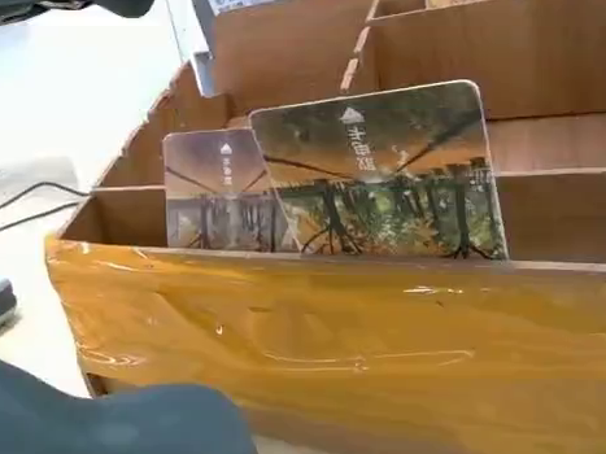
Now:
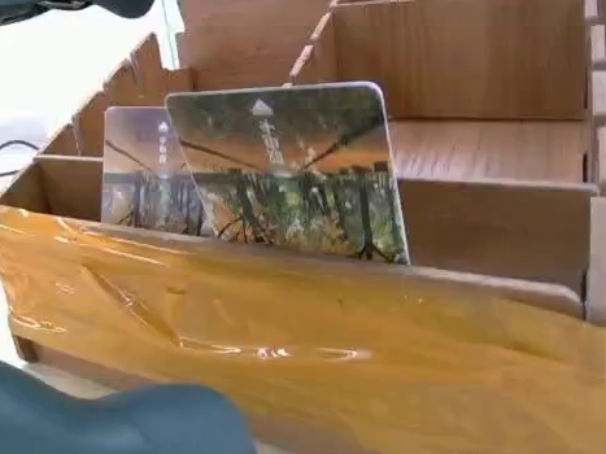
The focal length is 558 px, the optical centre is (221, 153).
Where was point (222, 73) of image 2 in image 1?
[259, 95]
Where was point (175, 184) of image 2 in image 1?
[244, 205]
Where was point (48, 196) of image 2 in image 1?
[108, 228]
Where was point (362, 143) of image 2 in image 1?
[457, 141]
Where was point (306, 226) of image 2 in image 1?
[398, 230]
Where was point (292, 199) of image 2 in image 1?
[383, 204]
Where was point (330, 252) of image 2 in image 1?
[423, 254]
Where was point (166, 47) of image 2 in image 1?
[201, 74]
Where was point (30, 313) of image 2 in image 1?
[101, 347]
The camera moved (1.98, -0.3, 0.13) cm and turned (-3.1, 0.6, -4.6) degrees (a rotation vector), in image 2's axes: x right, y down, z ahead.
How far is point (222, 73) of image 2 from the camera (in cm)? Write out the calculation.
Same point in image 1: (259, 95)
Lens distortion: small
Corrected for the turn = (259, 95) rotated by (3.1, -0.6, 4.6) degrees = (259, 67)
Shift in x = 259 - 222 = 37 px
Pixels from centre = 259 - 221 = 38 px
Depth = (focal length * move right - pixels from centre * move ahead) / shift = (558 * 1.98 - 38 * 0.13) / 37 = (1104.84 - 4.94) / 37 = 1099.9 / 37 = 29.7 cm
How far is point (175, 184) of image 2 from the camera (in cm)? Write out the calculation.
Same point in image 1: (244, 205)
Lens distortion: small
Corrected for the turn = (244, 205) rotated by (3.1, -0.6, 4.6) degrees = (235, 176)
Shift in x = 235 - 175 = 60 px
Pixels from centre = 235 - 221 = 14 px
Depth = (focal length * move right - pixels from centre * move ahead) / shift = (558 * 1.98 - 14 * 0.13) / 60 = (1104.84 - 1.82) / 60 = 1103.02 / 60 = 18.4 cm
